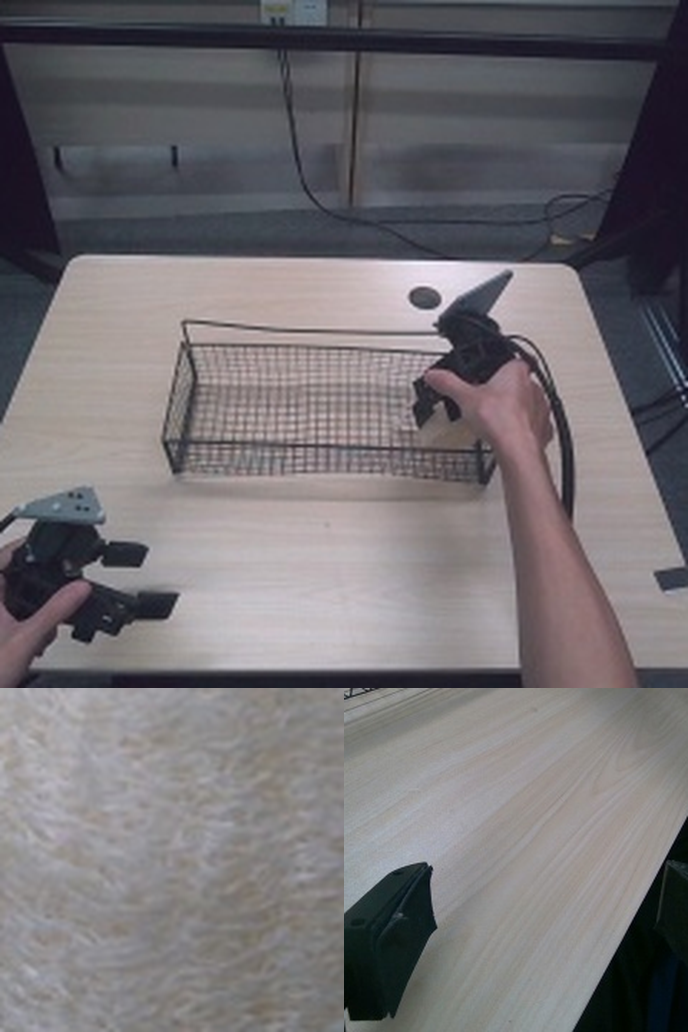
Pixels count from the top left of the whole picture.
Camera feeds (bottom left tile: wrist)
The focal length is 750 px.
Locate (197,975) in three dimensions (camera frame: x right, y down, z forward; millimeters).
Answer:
(2, 10, 67)

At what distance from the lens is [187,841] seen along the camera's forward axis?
0.216ft

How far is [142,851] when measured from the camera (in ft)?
0.216

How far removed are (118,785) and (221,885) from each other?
12 millimetres

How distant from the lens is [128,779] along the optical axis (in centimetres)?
6.5

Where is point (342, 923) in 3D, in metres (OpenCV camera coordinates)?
(0.015, 0.006, 0.070)

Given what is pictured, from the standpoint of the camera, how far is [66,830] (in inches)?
2.63

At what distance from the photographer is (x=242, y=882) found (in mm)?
67

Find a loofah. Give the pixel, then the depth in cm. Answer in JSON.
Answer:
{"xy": [177, 1002], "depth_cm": 6.7}

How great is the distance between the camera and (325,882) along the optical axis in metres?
0.069

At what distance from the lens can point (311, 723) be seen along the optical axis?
0.220 ft

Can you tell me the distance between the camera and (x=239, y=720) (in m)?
0.065
